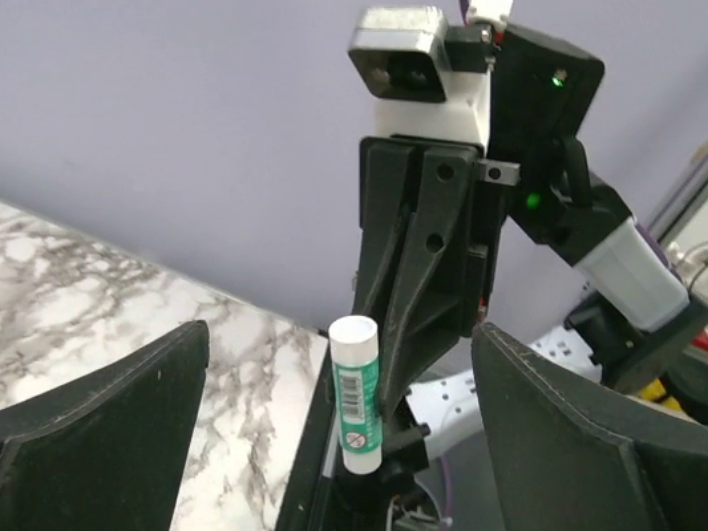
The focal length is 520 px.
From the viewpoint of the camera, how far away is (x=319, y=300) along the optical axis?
82.0cm

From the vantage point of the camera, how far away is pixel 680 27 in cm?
57.3

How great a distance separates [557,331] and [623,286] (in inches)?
4.84

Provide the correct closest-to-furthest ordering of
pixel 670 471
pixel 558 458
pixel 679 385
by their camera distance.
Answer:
pixel 670 471, pixel 558 458, pixel 679 385

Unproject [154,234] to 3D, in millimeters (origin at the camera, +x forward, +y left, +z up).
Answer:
(802, 306, 48)

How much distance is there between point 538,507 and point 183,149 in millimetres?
721

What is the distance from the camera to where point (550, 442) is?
0.089 m

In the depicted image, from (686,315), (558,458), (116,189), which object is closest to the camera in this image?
(558,458)

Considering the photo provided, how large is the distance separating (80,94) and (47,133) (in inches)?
3.37

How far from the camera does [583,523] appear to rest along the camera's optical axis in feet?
0.251

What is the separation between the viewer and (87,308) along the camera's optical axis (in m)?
0.657

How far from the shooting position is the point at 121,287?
71.1 centimetres

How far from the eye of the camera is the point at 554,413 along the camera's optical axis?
88 mm

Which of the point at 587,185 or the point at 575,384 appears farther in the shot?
the point at 587,185

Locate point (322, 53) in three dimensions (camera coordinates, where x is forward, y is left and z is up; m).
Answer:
(0.646, 0.039, 0.263)

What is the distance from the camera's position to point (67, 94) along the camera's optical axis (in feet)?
2.347

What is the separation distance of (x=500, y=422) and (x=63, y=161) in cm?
81.4

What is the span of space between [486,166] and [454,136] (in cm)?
2.3

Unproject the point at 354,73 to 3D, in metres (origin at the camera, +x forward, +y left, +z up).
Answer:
(0.652, 0.000, 0.240)

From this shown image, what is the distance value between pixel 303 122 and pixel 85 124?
313mm

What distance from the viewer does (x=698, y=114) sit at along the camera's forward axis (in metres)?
0.614

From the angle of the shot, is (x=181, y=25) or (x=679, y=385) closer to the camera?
(x=181, y=25)

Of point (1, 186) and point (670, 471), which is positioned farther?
point (1, 186)
